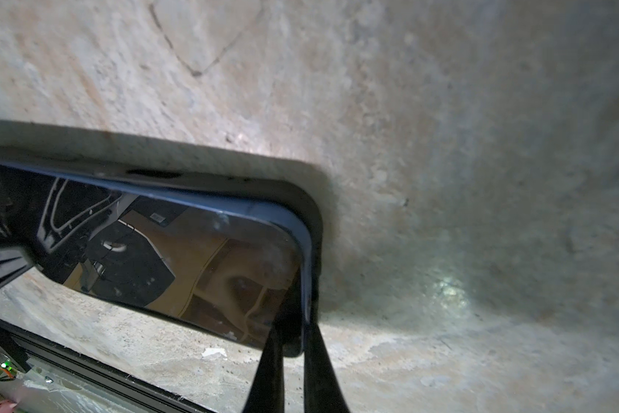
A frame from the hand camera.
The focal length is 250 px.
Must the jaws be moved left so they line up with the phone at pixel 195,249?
yes
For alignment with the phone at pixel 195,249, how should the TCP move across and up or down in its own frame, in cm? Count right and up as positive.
(-3.4, 3.1)
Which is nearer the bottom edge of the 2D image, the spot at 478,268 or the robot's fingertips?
the robot's fingertips
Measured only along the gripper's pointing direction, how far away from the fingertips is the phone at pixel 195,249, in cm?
1.0
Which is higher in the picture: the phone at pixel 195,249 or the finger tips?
the phone at pixel 195,249
